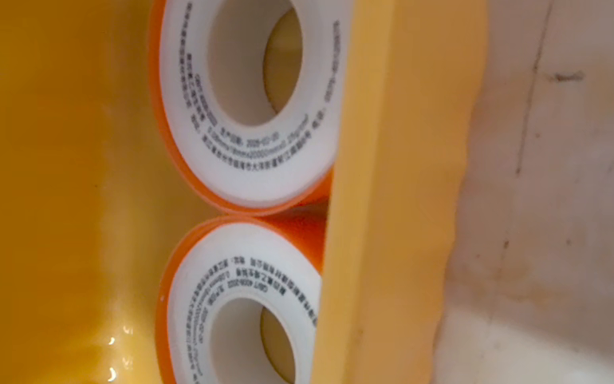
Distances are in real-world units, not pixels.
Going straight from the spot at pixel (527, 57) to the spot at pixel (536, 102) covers 9 millimetres.
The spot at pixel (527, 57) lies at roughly 119 millimetres from the camera.
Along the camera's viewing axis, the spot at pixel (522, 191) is 120 millimetres out.
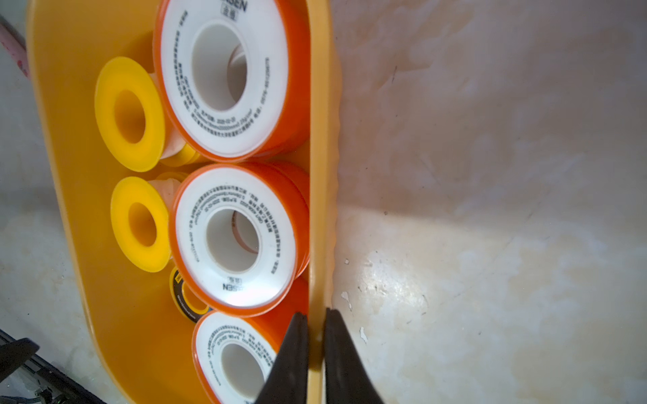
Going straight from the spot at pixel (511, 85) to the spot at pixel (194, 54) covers 145 millimetres.
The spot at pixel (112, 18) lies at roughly 139 millimetres from the camera.
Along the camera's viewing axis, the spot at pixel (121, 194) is 150 millimetres out.
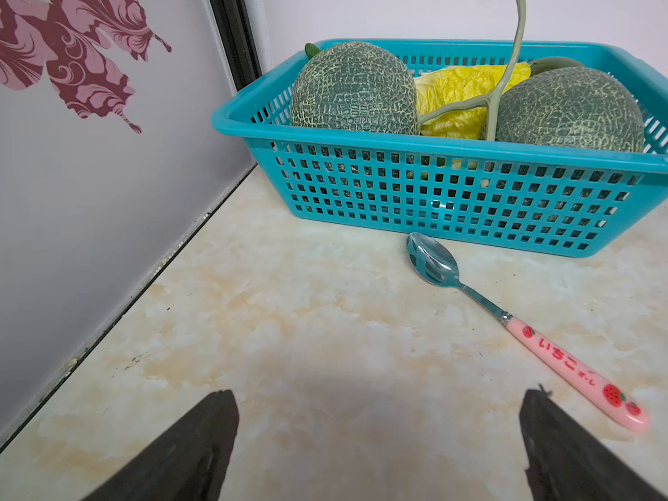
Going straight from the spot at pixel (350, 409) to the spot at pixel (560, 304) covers 162 millimetres.
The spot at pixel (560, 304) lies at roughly 204 millimetres from the camera.
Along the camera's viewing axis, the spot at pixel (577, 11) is 300 millimetres out.
